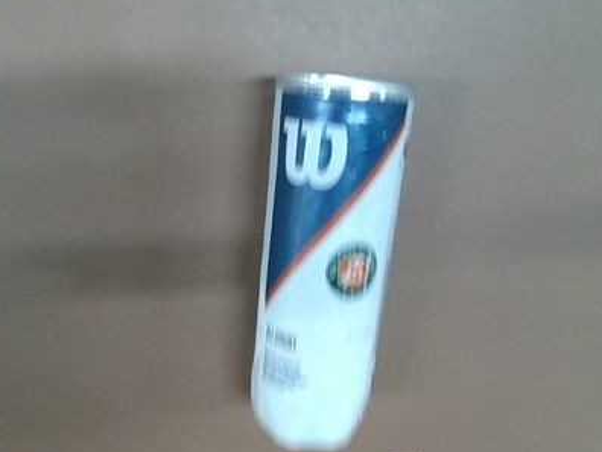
1. Please report the distance between the lens and pixel 215,428.
41.4 cm
2. Is the distance from the camera to the can at 330,270 smaller than the distance from the camera to pixel 532,318? (Y/N)
Y
3. Which has the larger distance to the camera, pixel 277,429 or pixel 494,439?
pixel 494,439
4. How far apart are the can at 330,270 and pixel 53,6 in real space, point to point?
21.4 cm
